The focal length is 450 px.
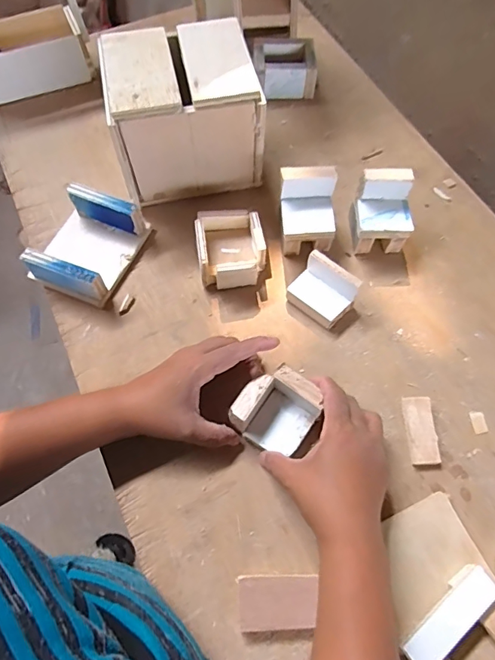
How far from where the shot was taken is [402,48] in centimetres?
78.3

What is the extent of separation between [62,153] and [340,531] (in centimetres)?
55.2

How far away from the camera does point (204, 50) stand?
471mm

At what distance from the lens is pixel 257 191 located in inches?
22.30

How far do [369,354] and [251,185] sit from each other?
0.257m

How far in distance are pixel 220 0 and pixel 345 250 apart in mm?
455

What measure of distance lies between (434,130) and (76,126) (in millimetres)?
581

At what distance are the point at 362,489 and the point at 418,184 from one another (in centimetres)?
39.7

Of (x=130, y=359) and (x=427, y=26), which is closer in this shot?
(x=130, y=359)

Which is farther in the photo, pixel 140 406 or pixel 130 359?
pixel 130 359

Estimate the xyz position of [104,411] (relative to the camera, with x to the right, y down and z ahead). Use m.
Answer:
(-0.126, 0.071, 0.397)

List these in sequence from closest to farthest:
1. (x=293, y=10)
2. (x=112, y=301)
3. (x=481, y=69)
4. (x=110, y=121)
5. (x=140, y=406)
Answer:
1. (x=140, y=406)
2. (x=110, y=121)
3. (x=112, y=301)
4. (x=293, y=10)
5. (x=481, y=69)

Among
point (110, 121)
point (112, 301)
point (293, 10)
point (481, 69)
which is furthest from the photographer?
point (481, 69)

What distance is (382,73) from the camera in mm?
836

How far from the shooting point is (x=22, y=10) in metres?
0.612

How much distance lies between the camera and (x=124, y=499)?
41.7 centimetres

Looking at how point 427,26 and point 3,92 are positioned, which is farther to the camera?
point 427,26

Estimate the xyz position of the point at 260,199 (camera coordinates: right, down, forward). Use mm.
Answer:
(16, -163, 563)

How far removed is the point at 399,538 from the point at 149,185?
45.0 cm

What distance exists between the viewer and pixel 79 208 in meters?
0.529

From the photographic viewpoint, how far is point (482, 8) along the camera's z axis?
0.640 meters

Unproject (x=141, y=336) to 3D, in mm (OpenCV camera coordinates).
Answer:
(-113, 7, 485)

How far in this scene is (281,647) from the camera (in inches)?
14.44
